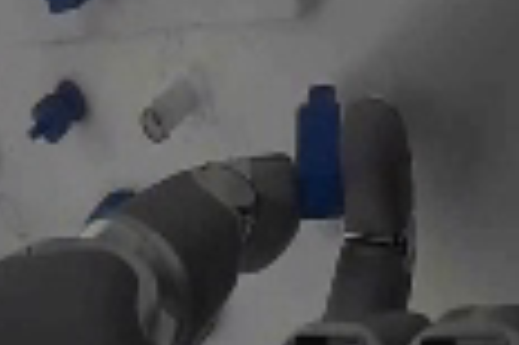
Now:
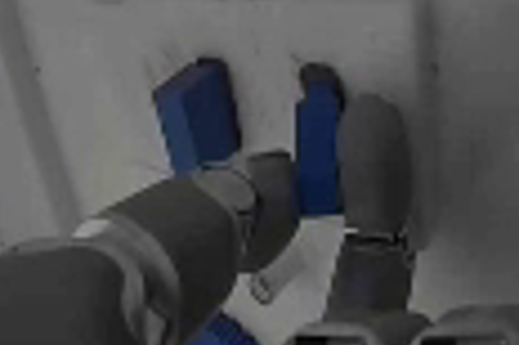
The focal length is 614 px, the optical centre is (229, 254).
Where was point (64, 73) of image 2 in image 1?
out of view
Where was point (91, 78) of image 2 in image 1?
out of view
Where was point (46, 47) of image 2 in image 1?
out of view
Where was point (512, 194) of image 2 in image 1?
out of view
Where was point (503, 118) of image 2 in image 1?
out of view
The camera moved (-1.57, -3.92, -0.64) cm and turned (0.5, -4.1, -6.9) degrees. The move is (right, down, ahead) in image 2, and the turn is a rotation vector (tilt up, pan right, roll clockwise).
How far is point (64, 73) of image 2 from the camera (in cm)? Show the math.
In image 1: out of view, so can't triangulate
Depth by eye ≈ 23.8 cm
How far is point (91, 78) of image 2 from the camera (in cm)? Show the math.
In image 1: out of view, so can't triangulate
Depth by eye ≈ 22.6 cm
